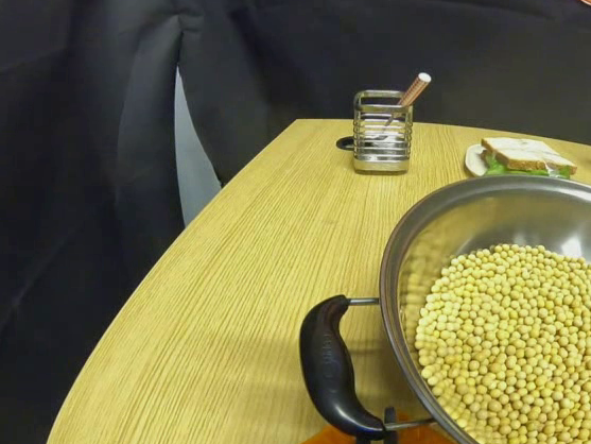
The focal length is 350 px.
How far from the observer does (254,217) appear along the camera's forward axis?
13.61 inches

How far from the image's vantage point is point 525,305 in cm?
19.4

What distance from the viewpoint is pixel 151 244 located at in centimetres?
69.9

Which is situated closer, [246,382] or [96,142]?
[246,382]

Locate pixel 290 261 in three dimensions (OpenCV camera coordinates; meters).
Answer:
(-0.005, 0.037, 0.282)

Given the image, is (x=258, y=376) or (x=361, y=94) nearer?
(x=258, y=376)

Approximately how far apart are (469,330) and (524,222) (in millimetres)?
131

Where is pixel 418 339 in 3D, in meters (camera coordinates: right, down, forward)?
(0.074, 0.083, 0.188)

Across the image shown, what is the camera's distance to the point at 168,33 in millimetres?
620

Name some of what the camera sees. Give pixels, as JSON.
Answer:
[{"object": "handle", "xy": [329, 380]}]

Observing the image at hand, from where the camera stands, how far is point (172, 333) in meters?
0.228

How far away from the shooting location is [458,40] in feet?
1.748

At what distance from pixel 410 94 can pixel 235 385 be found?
348mm

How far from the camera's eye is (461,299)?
20.9 cm

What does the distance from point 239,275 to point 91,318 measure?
19.82 inches

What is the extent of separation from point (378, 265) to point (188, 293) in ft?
0.518

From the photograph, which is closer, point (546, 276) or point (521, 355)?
point (521, 355)

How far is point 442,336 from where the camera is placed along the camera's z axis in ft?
0.615
